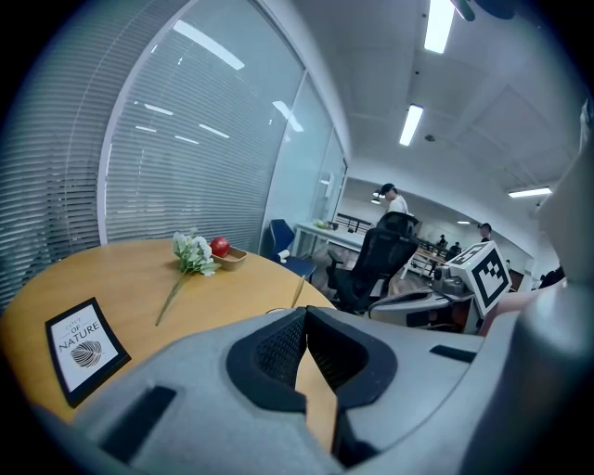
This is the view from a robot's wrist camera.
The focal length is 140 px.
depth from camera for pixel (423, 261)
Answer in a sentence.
From the viewpoint of this photo, pixel (423, 261) is 3352 mm away.

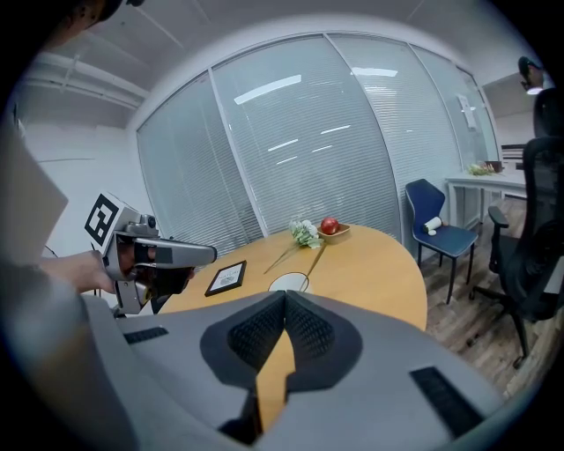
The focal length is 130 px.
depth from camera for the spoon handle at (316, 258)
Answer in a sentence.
From the viewpoint of this photo, the spoon handle at (316, 258) is 468 mm away.

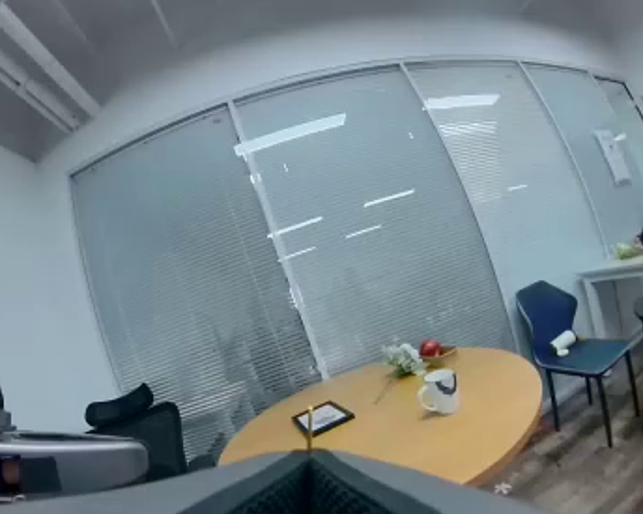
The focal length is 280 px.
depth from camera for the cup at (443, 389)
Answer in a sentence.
From the viewpoint of this photo, the cup at (443, 389) is 568 mm away.

